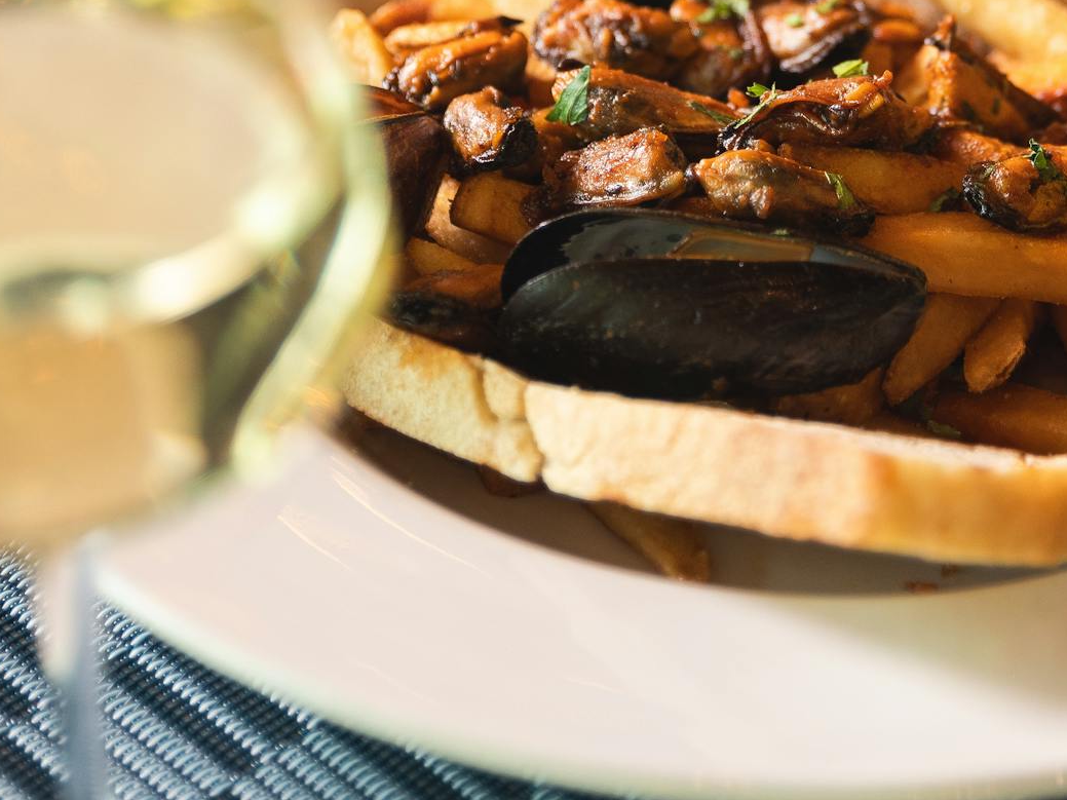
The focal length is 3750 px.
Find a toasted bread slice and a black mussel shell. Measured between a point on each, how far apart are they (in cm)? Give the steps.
Toasted bread slice: pixel (737, 460), depth ≈ 54.6 cm
Black mussel shell: pixel (695, 307), depth ≈ 57.0 cm
Offset in the image plane ≈ 2.2 cm
Depth offset = 57.0 − 54.6 = 2.4 cm
Straight-line distance = √(offset in the image plane² + depth offset²) = √(2.2² + 2.4²) = 3.3 cm
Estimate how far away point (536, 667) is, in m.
0.533
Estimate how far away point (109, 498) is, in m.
0.460
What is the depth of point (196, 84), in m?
0.464
